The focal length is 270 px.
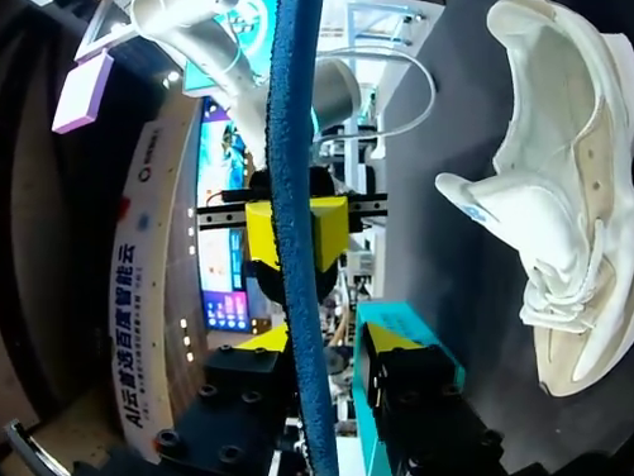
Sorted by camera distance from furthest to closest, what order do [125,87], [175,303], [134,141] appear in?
1. [175,303]
2. [134,141]
3. [125,87]

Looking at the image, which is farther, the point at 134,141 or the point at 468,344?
the point at 134,141

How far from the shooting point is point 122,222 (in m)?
5.117

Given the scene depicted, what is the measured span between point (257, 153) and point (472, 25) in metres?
0.384

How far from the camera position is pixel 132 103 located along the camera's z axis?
4.398 m

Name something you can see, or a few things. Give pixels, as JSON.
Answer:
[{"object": "blue-edged insole", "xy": [295, 101]}, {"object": "shoe", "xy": [573, 203]}]

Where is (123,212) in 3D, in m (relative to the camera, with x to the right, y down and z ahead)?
(-4.608, -0.529, 5.125)

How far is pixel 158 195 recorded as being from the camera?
520.4 cm

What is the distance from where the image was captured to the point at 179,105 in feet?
16.863

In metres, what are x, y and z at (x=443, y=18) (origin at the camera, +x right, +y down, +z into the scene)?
(0.236, -0.414, 0.336)

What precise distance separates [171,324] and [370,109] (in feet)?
21.150

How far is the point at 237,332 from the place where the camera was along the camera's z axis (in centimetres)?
699.0

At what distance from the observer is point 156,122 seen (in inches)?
202.50

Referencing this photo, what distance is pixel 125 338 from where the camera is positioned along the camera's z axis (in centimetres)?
486.7

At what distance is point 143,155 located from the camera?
516.5 cm

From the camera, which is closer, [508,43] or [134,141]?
[508,43]

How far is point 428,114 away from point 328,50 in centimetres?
380.4

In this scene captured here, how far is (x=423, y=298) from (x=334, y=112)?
0.447 meters
